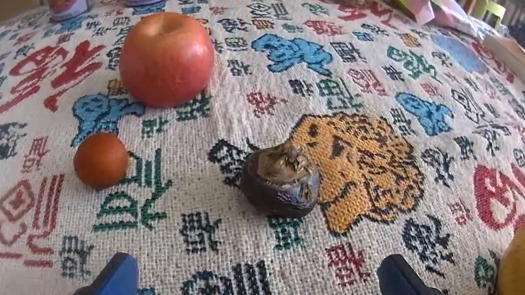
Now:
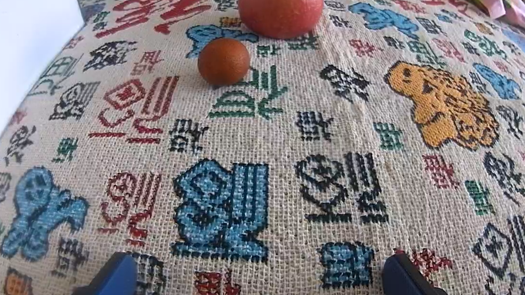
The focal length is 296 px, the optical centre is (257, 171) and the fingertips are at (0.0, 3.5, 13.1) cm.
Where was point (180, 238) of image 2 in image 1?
out of view
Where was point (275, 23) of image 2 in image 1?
[157, 94]
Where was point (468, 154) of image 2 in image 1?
[383, 231]
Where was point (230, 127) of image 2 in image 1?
[114, 244]
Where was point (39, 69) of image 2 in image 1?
out of view
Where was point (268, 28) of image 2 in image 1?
[151, 99]
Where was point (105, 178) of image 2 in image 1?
out of view
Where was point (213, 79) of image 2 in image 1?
[91, 185]
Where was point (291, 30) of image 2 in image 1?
[176, 98]
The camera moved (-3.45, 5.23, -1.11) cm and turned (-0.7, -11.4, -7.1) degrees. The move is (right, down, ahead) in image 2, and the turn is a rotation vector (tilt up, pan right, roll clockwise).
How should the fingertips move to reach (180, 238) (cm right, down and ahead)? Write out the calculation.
In image 1: out of view, so can't triangulate
Estimated depth ≈ 12.2 cm
Right of the camera = (x − centre x) × depth / focal length = (180 − 257) × 12.2 / 296 = -3.2 cm
Down from the camera = (y − centre y) × depth / focal length = (238 − 171) × 12.2 / 296 = 2.8 cm
From the fingertips = (right, down, depth) − fingertips = (-3.2, 2.8, 12.2) − (0.0, 3.5, 13.1) = (-3.2, -0.7, -0.9) cm
Between the fingers? maybe
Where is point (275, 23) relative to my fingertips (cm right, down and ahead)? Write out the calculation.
In image 1: (157, 94)
Lens distortion: too large to triangulate
Estimated depth ≈ 20.0 cm
Right of the camera ≈ 1.3 cm
Down from the camera ≈ -11.0 cm
From the fingertips = (right, down, depth) − fingertips = (1.3, -11.0, 20.0) − (0.0, 3.5, 13.1) = (1.3, -14.5, 6.9) cm
Between the fingers? no
